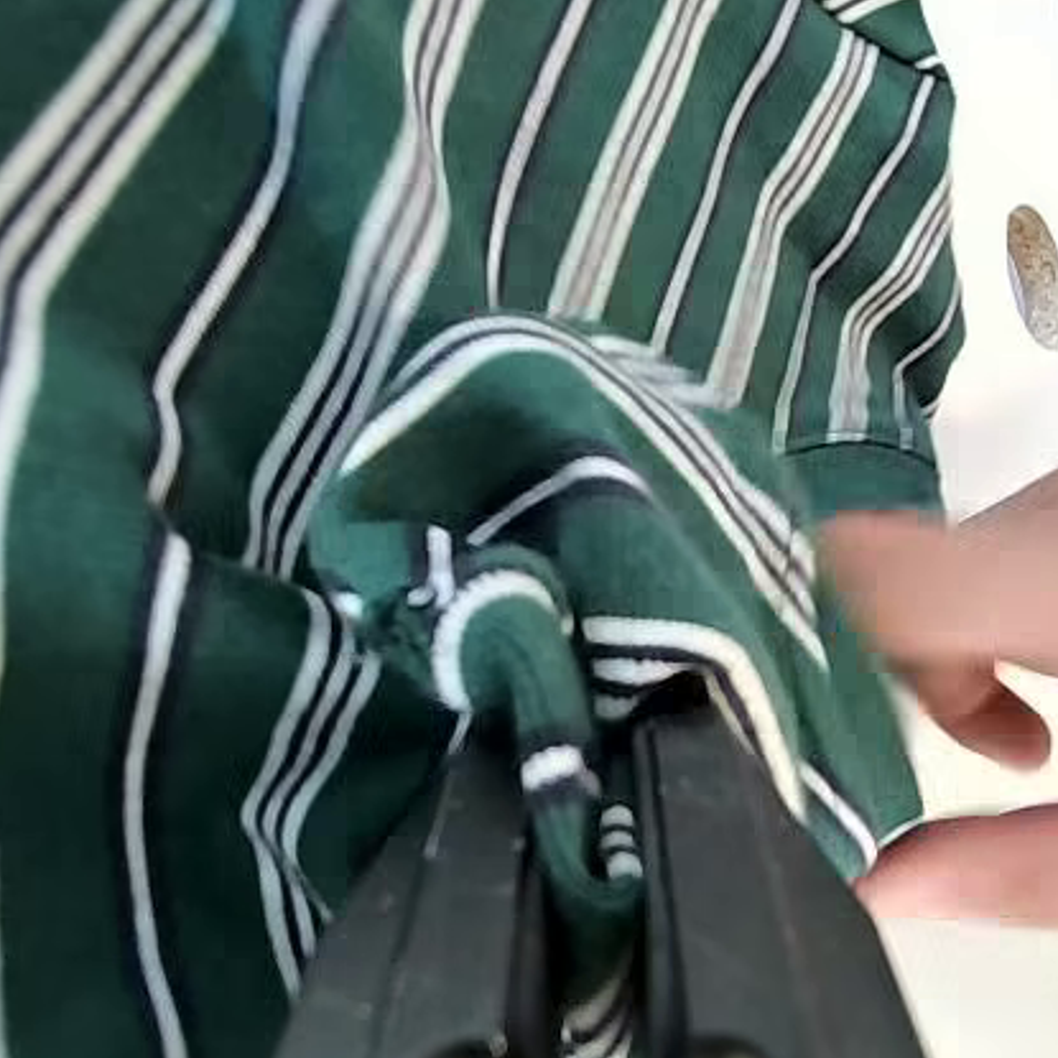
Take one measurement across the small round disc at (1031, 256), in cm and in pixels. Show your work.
Real size ≈ 5.6 cm
Edge pixels: (1019, 205), (1055, 351)
Size in pixels = √((1055 - 1019)² + (351 - 205)²) = 150 px
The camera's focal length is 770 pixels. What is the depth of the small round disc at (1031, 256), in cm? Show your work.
Depth = focal length · real size / size in pixels = 770 · 5.6 / 150 = 28.7 cm
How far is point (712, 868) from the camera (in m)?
0.062
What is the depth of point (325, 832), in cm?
9.4
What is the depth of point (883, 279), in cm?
20.0
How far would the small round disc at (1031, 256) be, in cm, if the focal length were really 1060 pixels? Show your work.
Depth = focal length · real size / size in pixels = 1060 · 5.6 / 150 = 39.6 cm
